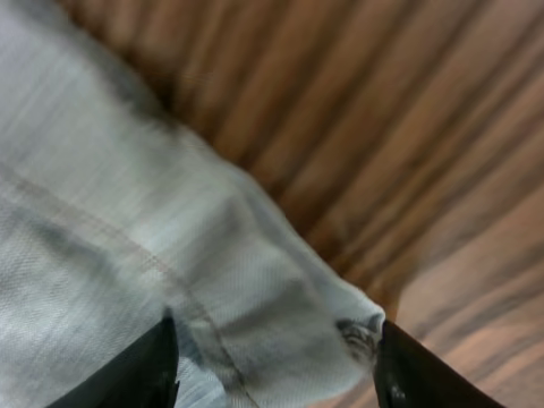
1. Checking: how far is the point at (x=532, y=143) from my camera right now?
~6.5 cm.
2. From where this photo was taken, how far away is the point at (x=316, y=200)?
~7.4 cm.
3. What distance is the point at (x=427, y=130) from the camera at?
~6.5 cm.
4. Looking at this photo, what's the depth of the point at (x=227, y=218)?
~6.9 cm.
